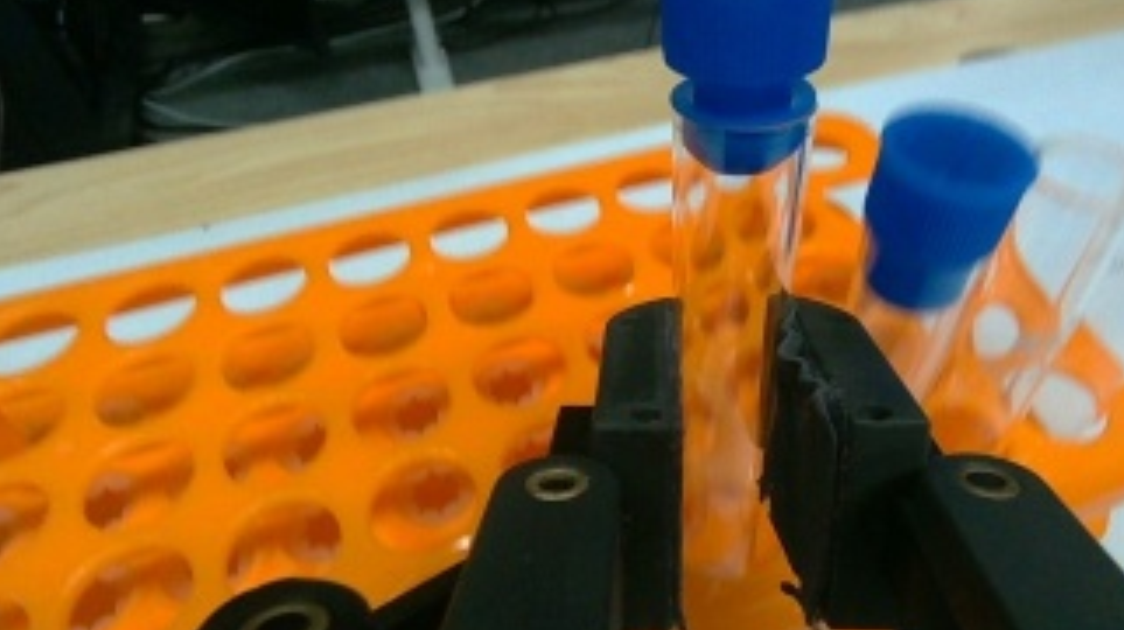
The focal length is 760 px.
A ruler laid along the blue cap at x=957, y=166 would read about two centimetres.
Seen from the camera, the blue cap at x=957, y=166 lies at a depth of eight centimetres.
